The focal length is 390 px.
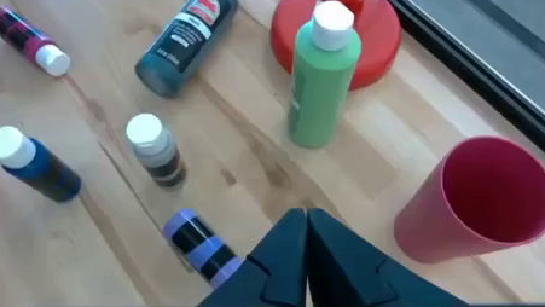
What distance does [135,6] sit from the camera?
1.569 feet

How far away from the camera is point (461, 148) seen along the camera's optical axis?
0.26 metres

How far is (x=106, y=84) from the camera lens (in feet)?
1.42

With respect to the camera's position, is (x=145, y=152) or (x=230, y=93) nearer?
(x=145, y=152)

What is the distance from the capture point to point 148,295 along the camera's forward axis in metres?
0.34

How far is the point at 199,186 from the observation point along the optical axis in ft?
1.26

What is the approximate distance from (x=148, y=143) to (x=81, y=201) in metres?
0.13

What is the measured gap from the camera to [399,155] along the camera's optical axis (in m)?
0.40

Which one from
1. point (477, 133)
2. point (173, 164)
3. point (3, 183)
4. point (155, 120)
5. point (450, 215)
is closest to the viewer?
point (450, 215)

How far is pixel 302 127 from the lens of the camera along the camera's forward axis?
370 millimetres

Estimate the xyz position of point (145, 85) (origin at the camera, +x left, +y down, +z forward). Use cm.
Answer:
(13.9, -7.5, 43.2)

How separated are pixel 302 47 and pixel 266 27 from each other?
0.642 feet

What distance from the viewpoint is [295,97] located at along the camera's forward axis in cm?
33.8

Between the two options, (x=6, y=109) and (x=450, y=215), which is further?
(x=6, y=109)

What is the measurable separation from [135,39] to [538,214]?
1.401ft

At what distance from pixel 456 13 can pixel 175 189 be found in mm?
1585

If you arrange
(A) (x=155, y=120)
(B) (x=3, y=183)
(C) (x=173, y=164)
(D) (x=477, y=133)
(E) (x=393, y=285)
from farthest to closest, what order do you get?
(D) (x=477, y=133)
(B) (x=3, y=183)
(C) (x=173, y=164)
(A) (x=155, y=120)
(E) (x=393, y=285)

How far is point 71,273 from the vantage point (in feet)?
1.14

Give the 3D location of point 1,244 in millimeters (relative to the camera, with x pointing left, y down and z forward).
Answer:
(249, 84, 358)

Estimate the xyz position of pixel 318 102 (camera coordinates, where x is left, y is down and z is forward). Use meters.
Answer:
(-0.038, -0.042, 0.325)

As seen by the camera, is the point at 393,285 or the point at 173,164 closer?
the point at 393,285

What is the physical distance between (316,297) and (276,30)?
38.5cm
